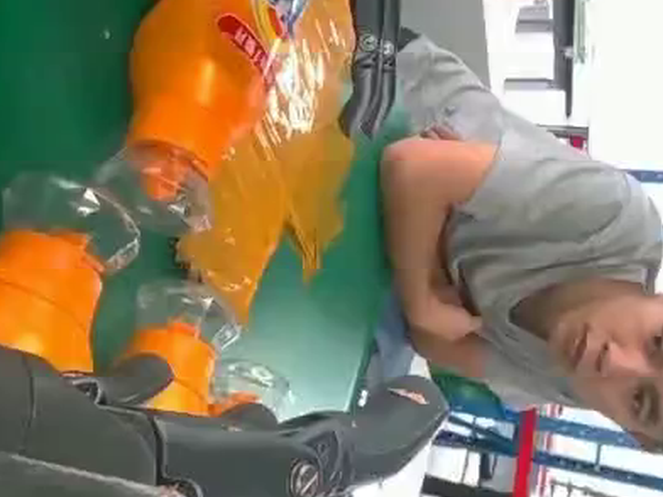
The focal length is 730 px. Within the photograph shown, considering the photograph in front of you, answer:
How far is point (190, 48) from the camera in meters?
0.320

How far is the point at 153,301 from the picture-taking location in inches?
15.57

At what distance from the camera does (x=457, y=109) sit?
94.9 cm

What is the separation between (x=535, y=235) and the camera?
0.820 meters

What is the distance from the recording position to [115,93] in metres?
0.367

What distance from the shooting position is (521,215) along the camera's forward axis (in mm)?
815

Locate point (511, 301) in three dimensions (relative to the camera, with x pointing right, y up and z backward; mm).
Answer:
(201, -60, -854)

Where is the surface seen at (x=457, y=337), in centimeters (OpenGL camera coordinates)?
(15.8, -11.3, -96.3)

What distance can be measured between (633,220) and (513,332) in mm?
181

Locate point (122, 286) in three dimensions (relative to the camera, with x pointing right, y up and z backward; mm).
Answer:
(-115, -21, -394)

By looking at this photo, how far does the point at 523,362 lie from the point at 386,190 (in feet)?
0.884

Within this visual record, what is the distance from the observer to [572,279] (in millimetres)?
820

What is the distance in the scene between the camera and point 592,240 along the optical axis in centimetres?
80.7

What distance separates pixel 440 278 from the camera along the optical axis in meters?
0.915
